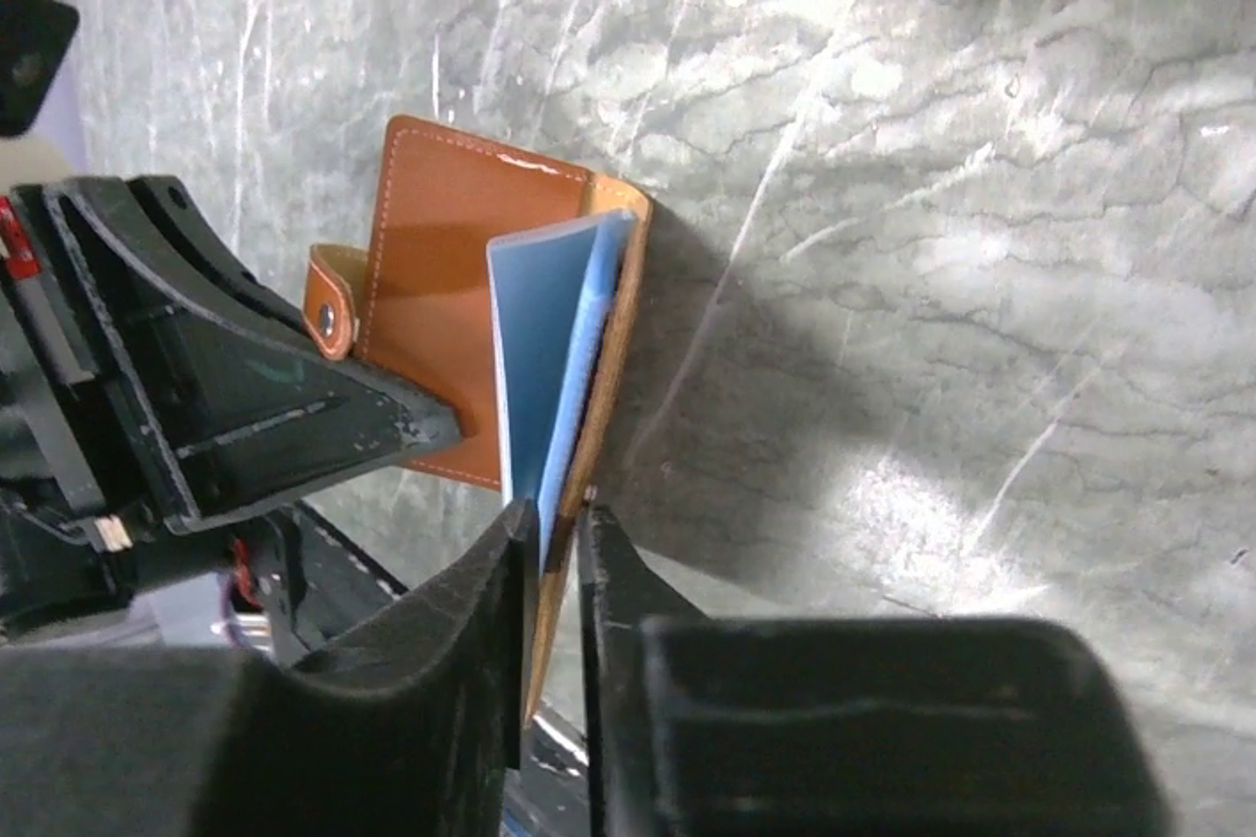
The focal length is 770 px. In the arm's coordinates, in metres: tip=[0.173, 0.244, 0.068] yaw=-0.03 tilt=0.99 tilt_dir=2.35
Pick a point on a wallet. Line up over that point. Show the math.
Wallet: at (467, 190)
Where the gripper would land: (746, 456)
Gap right in the image ≈ -0.072 m
Gap up in the image ≈ 0.063 m
Image right, in the arm's axes = (cos(yaw), sin(yaw)) = (cos(-0.03), sin(-0.03)) = (1.000, -0.030)
Image up, in the arm's axes = (-sin(yaw), cos(yaw)) = (0.030, 1.000)
Move = gap right × image right + gap up × image up = -0.072 × (1.000, -0.030) + 0.063 × (0.030, 1.000) = (-0.070, 0.065) m
New position = tip + move = (0.173, 0.244) + (-0.070, 0.065) = (0.103, 0.309) m
Distance to move = √((-0.070)² + 0.065²) = 0.096 m
Lined up to begin with (within 0.02 m)? 0.096 ≥ 0.02, so no
